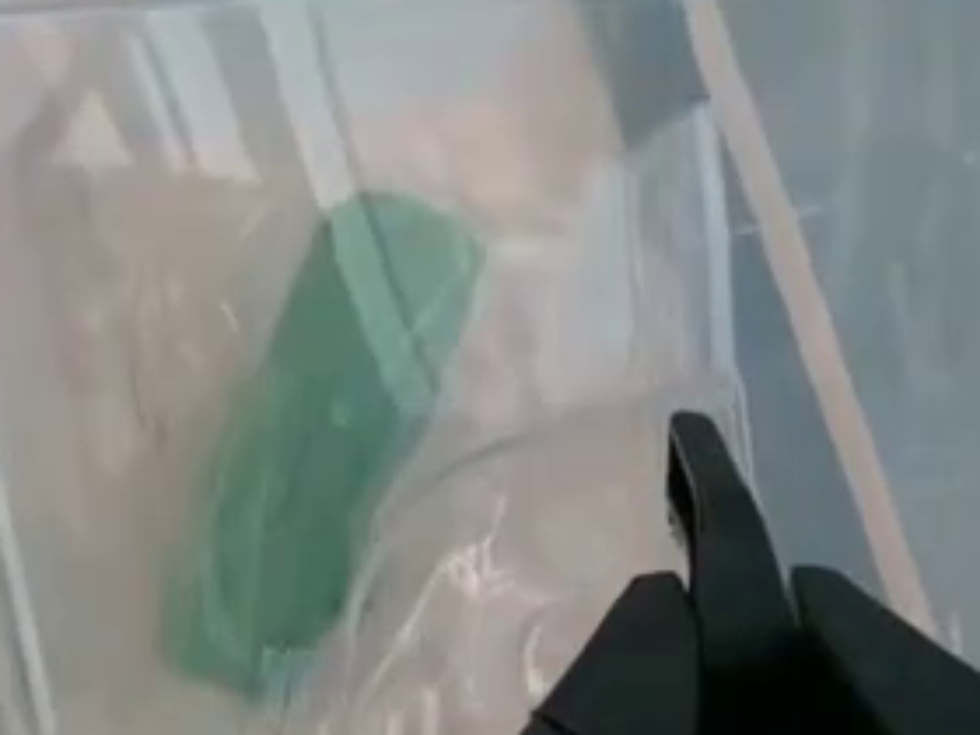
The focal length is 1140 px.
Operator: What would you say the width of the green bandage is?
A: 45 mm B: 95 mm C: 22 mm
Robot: A: 45 mm
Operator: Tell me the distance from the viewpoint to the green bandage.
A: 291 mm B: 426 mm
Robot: A: 291 mm
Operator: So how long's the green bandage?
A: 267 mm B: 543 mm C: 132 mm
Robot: C: 132 mm
